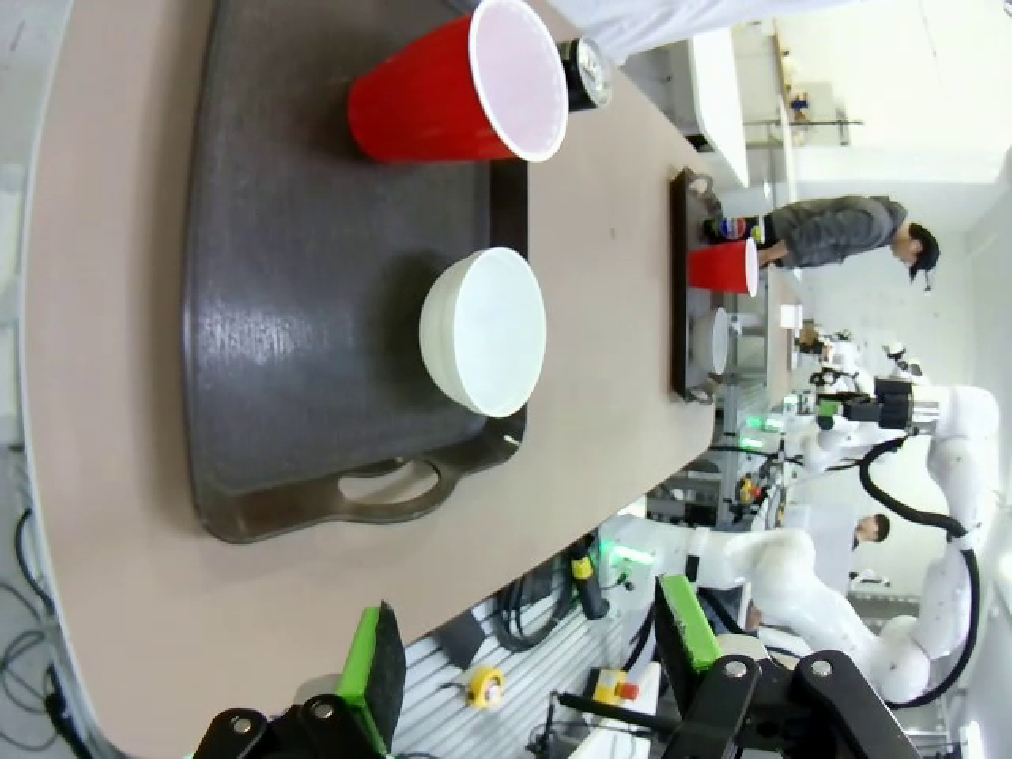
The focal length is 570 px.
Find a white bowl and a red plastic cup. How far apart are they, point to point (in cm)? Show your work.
White bowl: pixel (483, 331), depth ≈ 36.0 cm
Red plastic cup: pixel (476, 90), depth ≈ 24.6 cm
Difference across the image ≈ 10.4 cm
Depth difference = 36.0 − 24.6 = 11.4 cm
Total distance = √(difference across the image² + depth difference²) = √(10.4² + 11.4²) = 15.4 cm
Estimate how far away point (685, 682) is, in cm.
10.1
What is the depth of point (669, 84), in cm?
114.3
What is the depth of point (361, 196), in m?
0.335
